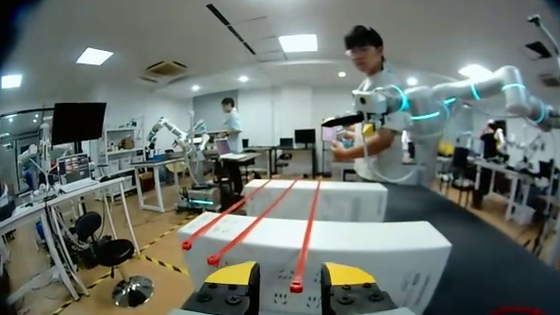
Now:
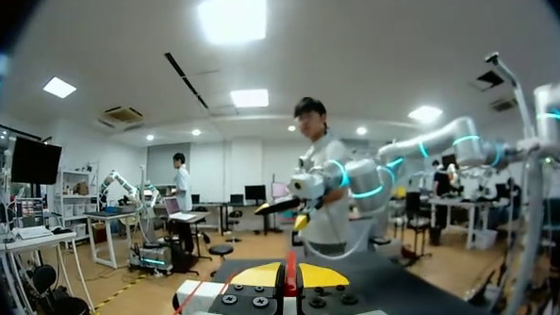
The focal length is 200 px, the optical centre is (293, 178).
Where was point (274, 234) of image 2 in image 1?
[323, 177]
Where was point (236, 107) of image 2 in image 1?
[284, 53]
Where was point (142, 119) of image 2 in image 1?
[187, 70]
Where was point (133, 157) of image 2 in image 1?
[179, 109]
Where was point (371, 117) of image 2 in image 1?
[422, 68]
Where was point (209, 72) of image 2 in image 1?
[255, 19]
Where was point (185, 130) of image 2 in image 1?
[232, 77]
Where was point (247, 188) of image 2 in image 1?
[297, 131]
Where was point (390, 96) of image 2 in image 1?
[441, 49]
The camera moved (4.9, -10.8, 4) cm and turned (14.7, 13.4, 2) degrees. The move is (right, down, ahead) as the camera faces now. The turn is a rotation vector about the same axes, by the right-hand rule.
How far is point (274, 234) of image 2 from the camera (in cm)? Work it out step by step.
In image 1: (323, 177)
Lens distortion: small
Corrected for the turn = (323, 177) rotated by (-14.7, -13.4, -2) degrees = (277, 229)
Parallax in y = 229 - 234 = -5 px, too small to triangulate
Depth by eye ≈ 469.5 cm
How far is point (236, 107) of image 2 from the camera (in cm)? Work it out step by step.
In image 1: (284, 53)
Lens distortion: too large to triangulate
Depth by eye ≈ 354.8 cm
